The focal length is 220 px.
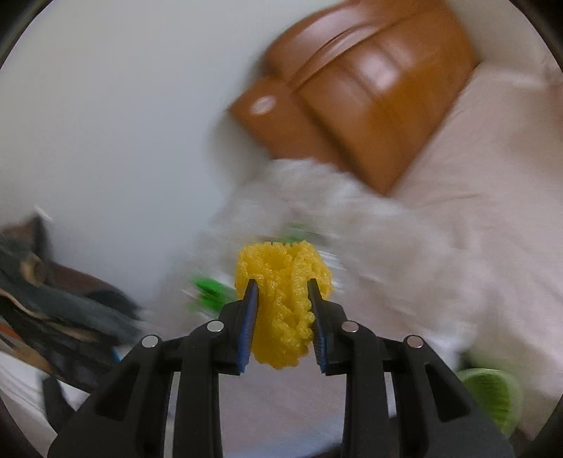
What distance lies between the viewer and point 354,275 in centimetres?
24.8

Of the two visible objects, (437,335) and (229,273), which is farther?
(229,273)

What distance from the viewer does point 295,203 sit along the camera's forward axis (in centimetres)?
39.1

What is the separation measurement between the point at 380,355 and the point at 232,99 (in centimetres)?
62.1

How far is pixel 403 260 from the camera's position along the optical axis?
206 mm

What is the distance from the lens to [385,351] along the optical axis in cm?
6.6

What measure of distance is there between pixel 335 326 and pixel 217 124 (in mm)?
586

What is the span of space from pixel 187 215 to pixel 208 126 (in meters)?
0.268

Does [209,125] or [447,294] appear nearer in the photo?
[447,294]

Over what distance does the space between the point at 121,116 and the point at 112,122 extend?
35 mm

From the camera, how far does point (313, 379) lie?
208mm

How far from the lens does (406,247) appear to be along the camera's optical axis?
0.680ft

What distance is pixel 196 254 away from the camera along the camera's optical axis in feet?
1.879

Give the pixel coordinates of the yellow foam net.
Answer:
(283,302)

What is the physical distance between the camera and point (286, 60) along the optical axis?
41.7cm

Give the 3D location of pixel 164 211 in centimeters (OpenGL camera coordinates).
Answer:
(-34.6, 6.2, -57.9)

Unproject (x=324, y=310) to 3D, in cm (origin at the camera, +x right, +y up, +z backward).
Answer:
(1.9, -3.4, -9.0)

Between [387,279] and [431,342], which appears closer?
[431,342]
